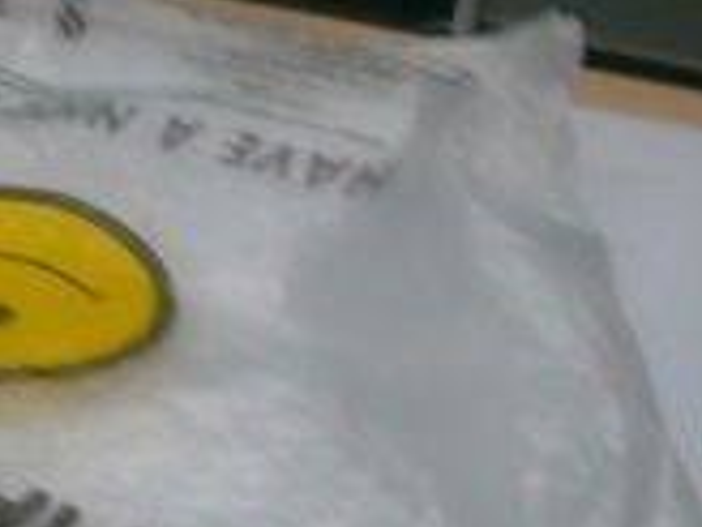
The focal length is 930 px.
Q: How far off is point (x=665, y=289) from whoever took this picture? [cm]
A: 32.7 cm
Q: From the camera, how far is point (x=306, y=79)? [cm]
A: 33.2 cm
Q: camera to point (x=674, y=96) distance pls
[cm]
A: 49.5 cm
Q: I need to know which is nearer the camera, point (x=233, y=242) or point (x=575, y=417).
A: point (x=575, y=417)
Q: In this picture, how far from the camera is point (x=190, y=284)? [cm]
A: 28.6 cm
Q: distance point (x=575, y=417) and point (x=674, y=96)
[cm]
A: 29.9 cm
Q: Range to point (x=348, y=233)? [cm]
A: 29.8 cm
